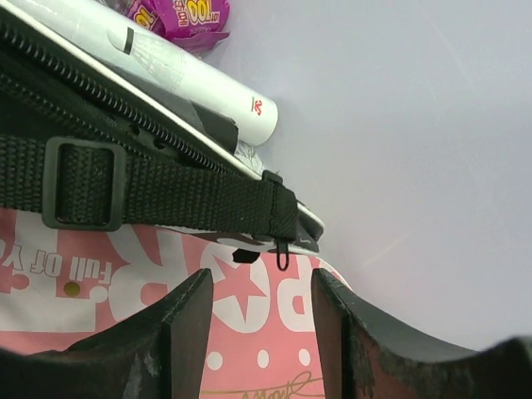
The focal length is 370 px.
Reading the photo right to left like a line of Arabic text, do you come to the buckle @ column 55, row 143 before or after the photo's centre?
=> After
Say someone nudges the buckle straight toward the middle of the picture. Would it slide left or right?
=> Right
